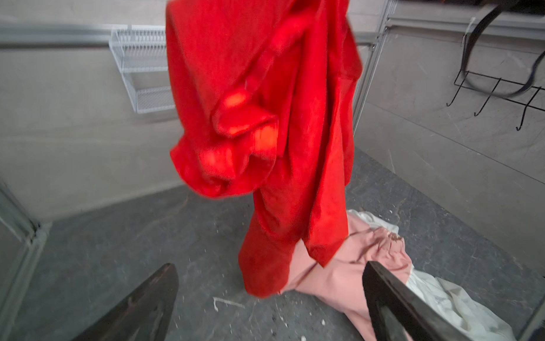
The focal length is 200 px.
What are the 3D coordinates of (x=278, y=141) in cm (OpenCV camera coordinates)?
(0.4, -2.1, 14.7)

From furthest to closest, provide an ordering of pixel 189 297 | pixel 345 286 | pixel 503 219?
pixel 503 219, pixel 189 297, pixel 345 286

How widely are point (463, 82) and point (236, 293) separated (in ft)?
2.750

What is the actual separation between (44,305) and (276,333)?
47.1cm

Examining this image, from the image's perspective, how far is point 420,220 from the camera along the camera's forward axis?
629 millimetres

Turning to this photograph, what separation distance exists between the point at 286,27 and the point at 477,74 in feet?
2.463

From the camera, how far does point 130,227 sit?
0.546 metres

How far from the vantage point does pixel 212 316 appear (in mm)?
410

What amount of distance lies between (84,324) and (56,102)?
0.444 m

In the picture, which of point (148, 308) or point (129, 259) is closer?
point (148, 308)

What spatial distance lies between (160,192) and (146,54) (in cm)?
38.2

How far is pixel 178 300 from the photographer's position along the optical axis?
16.81 inches

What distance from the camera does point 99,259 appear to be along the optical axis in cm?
48.0

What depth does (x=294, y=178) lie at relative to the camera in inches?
6.48

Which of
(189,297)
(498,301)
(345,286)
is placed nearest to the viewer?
(345,286)

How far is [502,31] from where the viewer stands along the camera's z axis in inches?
19.07

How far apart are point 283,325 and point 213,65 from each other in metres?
0.458

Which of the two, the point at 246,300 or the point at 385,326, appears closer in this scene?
the point at 385,326

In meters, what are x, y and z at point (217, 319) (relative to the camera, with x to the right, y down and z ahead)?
(-0.111, 0.279, 0.407)

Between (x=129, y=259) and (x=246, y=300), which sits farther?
(x=129, y=259)

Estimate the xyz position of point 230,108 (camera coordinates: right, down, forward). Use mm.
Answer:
(-27, -37, 123)

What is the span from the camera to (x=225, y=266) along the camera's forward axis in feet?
1.592

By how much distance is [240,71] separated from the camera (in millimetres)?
118
